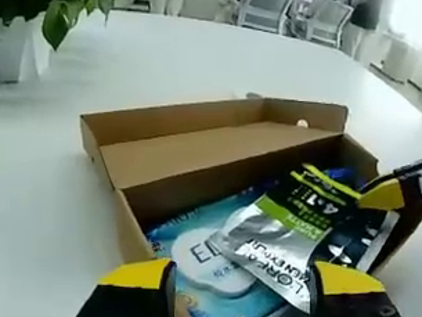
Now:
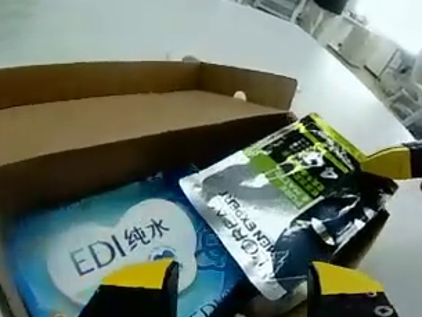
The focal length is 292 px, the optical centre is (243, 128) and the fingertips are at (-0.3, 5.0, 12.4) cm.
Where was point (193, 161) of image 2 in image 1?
[275, 177]
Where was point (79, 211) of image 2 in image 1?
[195, 217]
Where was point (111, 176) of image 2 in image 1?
[216, 191]
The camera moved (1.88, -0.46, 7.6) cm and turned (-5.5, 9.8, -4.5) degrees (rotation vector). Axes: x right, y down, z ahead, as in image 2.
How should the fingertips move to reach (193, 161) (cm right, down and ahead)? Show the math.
Match in image 1: (275, 177)
Lens distortion: too large to triangulate
Depth by eye ≈ 24.4 cm
Right of the camera = (x - centre x) × depth / focal length = (193 - 243) × 24.4 / 292 = -4.2 cm
Down from the camera = (y - centre y) × depth / focal length = (161 - 128) × 24.4 / 292 = 2.8 cm
Offset = (right, down, depth) - fingertips = (-4.2, 2.8, 24.4) - (-0.3, 5.0, 12.4) = (-3.9, -2.2, 12.0) cm
Between the fingers? no
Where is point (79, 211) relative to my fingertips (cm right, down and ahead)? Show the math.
Match in image 1: (195, 217)
Lens distortion: too large to triangulate
Depth by eye ≈ 17.2 cm
Right of the camera ≈ -11.2 cm
Down from the camera ≈ 5.7 cm
Offset = (right, down, depth) - fingertips = (-11.2, 5.7, 17.2) - (-0.3, 5.0, 12.4) = (-10.9, 0.7, 4.8) cm
Between the fingers? no
